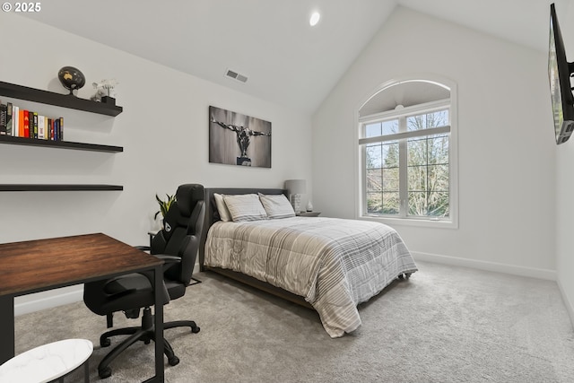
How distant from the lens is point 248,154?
4.35 m

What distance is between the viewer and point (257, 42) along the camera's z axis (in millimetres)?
3686

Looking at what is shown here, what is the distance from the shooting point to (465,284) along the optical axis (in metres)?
3.04

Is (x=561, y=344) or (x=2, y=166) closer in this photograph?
(x=561, y=344)

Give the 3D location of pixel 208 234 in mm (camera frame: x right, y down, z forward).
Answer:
(-996, 546, 3484)

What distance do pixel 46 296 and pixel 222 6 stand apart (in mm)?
3455

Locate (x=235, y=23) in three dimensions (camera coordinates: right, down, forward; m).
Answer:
(-0.63, -2.03, 3.33)

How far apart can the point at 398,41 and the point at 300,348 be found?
453 centimetres

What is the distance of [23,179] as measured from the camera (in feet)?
7.97

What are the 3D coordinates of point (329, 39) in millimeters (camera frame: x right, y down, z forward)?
(648, -2320, 4180)

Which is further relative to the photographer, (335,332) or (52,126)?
(52,126)

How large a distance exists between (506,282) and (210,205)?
3.61 metres

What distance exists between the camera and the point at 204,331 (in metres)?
2.07

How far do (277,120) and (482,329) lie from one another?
396 centimetres

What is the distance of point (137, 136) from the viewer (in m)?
3.14

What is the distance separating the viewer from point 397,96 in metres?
4.46

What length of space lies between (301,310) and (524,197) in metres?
3.07

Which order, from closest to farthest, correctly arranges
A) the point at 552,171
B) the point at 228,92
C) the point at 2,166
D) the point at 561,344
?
the point at 561,344
the point at 2,166
the point at 552,171
the point at 228,92

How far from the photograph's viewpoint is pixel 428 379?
1532 millimetres

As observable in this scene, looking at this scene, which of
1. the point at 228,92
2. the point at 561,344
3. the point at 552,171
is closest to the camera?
the point at 561,344

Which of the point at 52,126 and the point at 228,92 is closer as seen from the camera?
the point at 52,126

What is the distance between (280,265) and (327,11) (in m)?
3.44

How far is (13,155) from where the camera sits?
238cm
